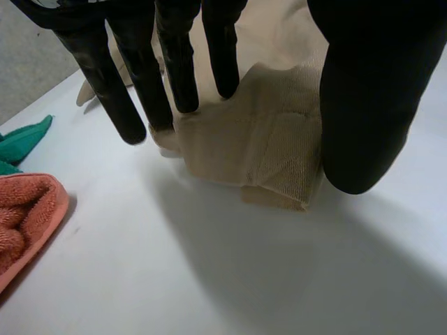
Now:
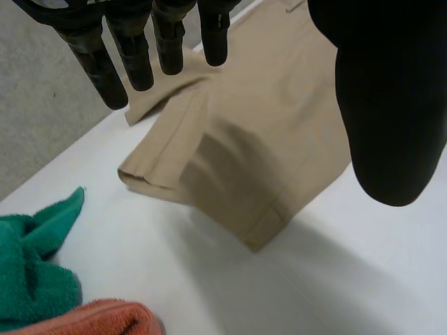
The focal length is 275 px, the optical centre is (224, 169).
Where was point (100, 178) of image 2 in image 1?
[68, 108]
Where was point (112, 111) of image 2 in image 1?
hidden
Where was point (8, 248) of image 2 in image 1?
out of view
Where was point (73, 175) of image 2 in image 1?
[49, 108]
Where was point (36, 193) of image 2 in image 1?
[17, 125]
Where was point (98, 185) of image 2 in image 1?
[65, 113]
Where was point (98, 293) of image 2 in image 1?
hidden
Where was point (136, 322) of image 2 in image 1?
[47, 189]
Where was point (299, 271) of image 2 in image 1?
[181, 160]
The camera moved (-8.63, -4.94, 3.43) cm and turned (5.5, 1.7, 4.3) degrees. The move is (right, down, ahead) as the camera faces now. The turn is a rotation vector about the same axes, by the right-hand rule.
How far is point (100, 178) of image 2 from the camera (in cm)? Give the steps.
Same point in image 1: (68, 108)
Lens distortion: small
Without the rotation = (68, 108) rotated by (-5.5, -1.7, -4.3) degrees = (56, 146)
Shift in x = 56 - 100 = -44 px
Pixels from centre = 56 - 224 = -168 px
Depth = (focal length · move right - pixels from centre · move ahead) / shift = (275 · (-8.63) - (-168) · 3.43) / (-44) = (-2373.25 - (-576.24)) / (-44) = -1797.01 / (-44) = 40.8 cm
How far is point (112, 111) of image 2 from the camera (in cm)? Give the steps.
Same point in image 1: hidden, so can't triangulate
Depth by eye ≈ 64.7 cm
